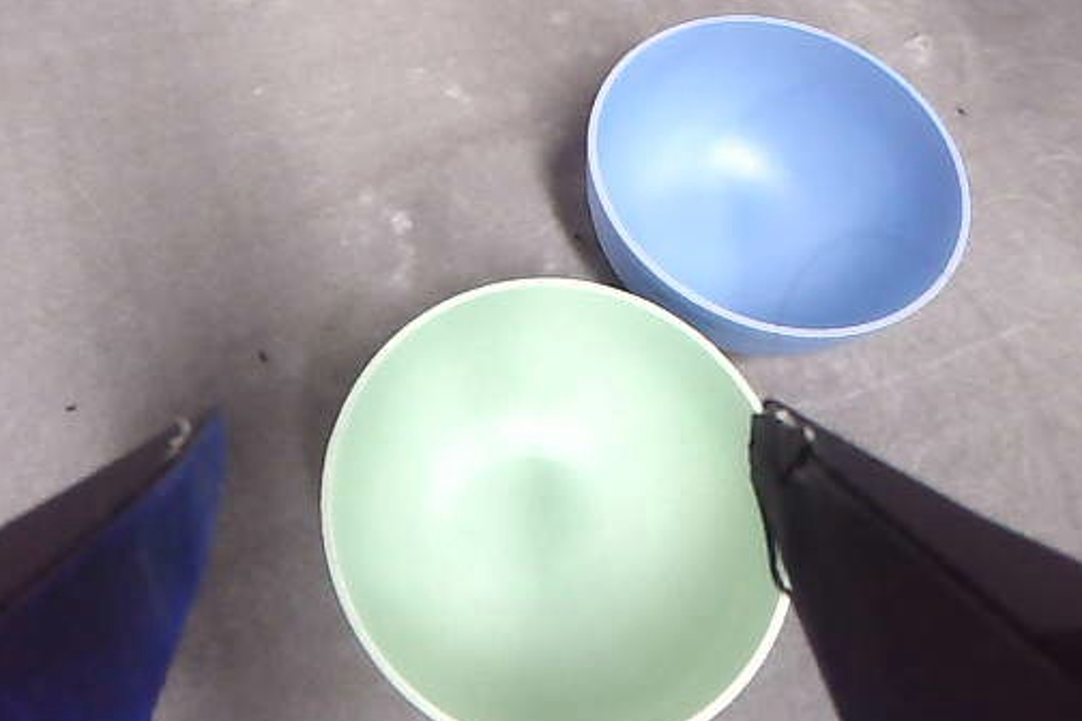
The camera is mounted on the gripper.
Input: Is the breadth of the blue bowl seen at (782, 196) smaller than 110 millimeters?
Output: No
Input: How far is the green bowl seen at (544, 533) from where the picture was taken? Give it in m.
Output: 0.362 meters
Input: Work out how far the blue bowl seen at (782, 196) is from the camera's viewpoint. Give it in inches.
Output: 17.5 inches
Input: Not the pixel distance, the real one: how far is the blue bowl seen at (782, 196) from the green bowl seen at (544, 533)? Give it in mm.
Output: 190 millimeters
